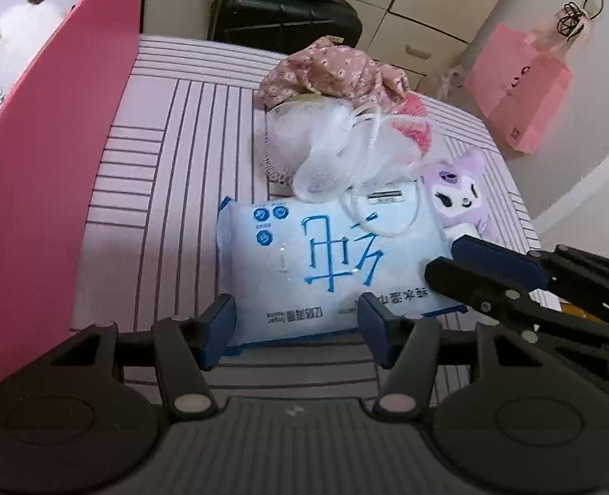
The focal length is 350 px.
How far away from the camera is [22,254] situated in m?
0.08

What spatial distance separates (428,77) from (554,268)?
3.707 feet

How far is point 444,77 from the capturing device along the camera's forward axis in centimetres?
100.3

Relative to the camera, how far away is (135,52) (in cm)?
21.9

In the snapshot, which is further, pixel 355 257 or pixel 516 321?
pixel 355 257

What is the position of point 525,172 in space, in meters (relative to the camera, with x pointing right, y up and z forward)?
(0.583, 0.184, 0.770)

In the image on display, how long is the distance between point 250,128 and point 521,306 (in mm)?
199

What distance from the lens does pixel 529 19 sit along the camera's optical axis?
27.37 inches

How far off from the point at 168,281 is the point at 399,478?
0.15m

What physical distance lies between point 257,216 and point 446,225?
4.85 inches

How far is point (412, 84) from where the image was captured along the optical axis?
109.7 centimetres

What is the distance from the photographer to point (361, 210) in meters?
0.18

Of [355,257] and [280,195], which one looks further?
[280,195]

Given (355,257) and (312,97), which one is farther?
(312,97)

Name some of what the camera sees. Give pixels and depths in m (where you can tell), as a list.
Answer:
- white plush (18, 40): 0.126 m
- striped table (177, 157): 0.200 m
- pink box (32, 194): 0.087 m
- pink paper bag (518, 86): 0.702 m
- white mesh puff (327, 147)
- light blue wipes pack (327, 269): 0.165 m

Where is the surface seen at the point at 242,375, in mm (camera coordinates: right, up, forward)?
(-29, -61, 156)

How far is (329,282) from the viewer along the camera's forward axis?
16.3 cm

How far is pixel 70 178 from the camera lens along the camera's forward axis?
0.417ft
